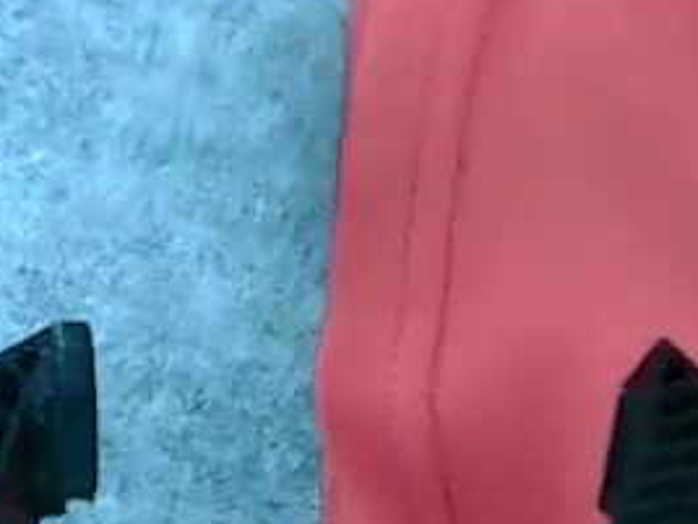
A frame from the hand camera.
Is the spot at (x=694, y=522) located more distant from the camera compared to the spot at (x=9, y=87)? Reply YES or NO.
NO
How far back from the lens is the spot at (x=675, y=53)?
147 millimetres
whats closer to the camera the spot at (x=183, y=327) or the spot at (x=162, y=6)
the spot at (x=162, y=6)
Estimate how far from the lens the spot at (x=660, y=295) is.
153 millimetres
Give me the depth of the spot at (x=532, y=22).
142 millimetres
